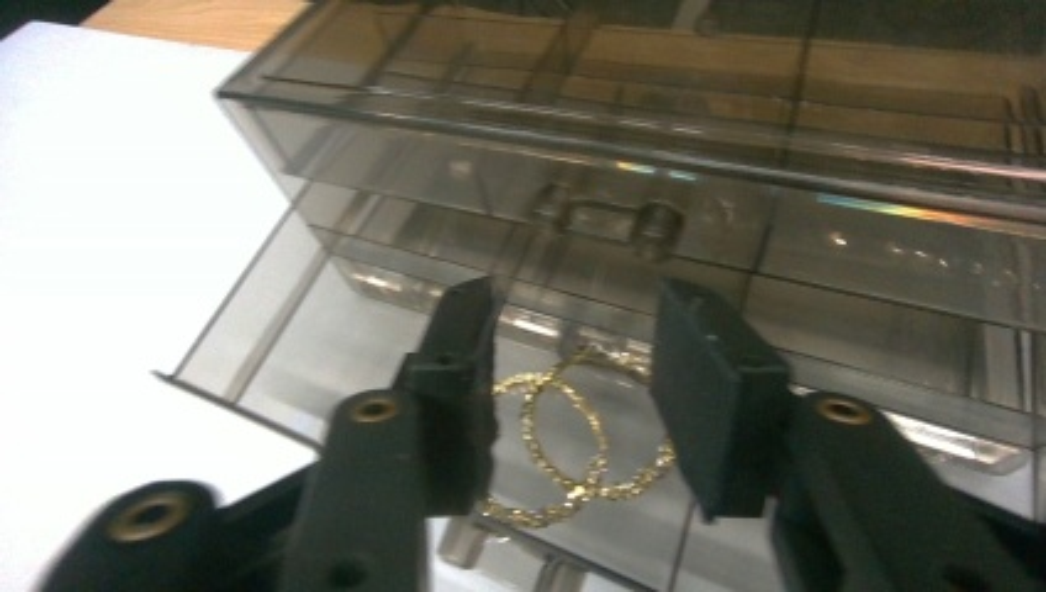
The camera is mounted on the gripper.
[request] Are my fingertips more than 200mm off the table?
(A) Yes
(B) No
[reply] B
